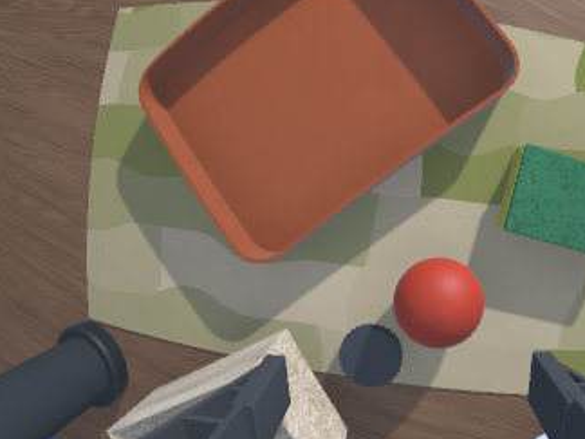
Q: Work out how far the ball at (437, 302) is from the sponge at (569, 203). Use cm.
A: Around 12.4 centimetres.
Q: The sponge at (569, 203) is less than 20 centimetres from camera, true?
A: nope
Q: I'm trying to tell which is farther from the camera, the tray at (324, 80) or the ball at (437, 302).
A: It would be the tray.
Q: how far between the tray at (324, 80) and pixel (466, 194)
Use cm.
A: It's about 14.5 centimetres.
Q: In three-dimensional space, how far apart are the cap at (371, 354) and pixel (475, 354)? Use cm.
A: Around 8.8 centimetres, point to point.
